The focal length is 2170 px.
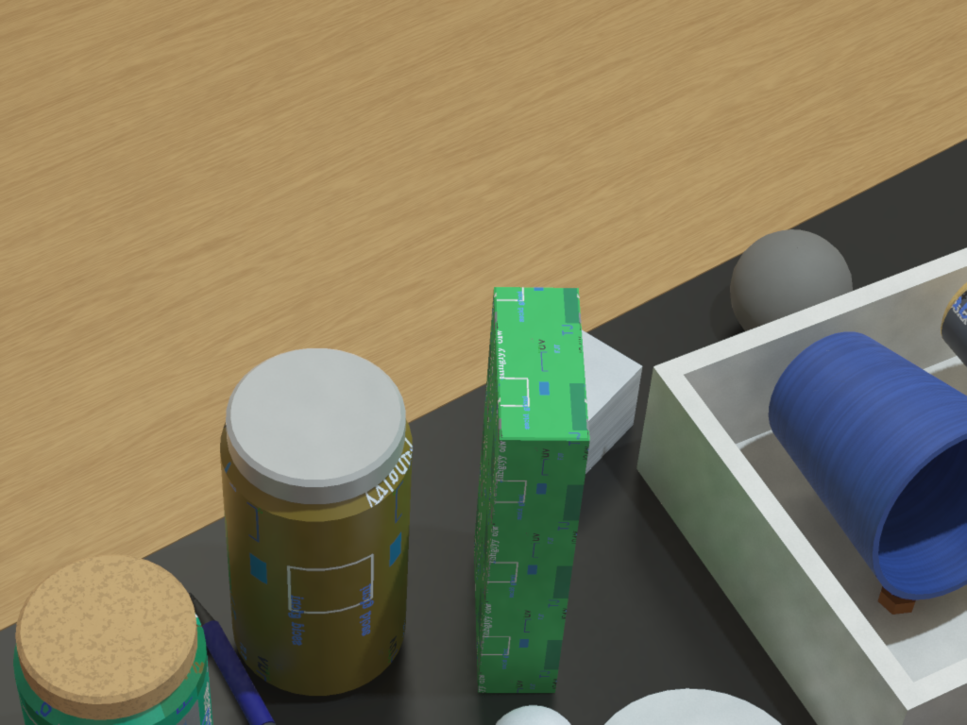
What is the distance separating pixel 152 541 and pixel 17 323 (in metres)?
0.290

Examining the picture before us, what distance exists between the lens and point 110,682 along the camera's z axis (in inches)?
31.70

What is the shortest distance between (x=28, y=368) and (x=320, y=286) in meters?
0.288

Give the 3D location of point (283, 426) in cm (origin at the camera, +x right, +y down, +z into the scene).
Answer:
(-7.8, 2.5, 84.7)

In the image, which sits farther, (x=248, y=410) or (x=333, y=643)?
(x=333, y=643)

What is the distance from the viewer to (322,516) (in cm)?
84.3

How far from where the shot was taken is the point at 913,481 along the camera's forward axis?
39.04 inches

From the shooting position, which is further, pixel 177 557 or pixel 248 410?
pixel 177 557

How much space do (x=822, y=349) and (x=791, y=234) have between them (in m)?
0.105

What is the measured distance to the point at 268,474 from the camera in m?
0.833

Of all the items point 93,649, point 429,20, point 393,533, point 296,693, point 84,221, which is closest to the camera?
point 93,649

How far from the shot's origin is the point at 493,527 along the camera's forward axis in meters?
0.857

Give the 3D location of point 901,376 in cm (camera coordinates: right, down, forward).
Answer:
(18.2, 0.6, 94.6)

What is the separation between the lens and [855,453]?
0.926 metres

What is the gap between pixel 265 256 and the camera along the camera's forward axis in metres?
2.115

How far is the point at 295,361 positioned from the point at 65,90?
145.9 centimetres

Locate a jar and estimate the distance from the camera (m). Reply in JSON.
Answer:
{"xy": [317, 519], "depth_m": 0.843}

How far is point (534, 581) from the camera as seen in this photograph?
88.6cm
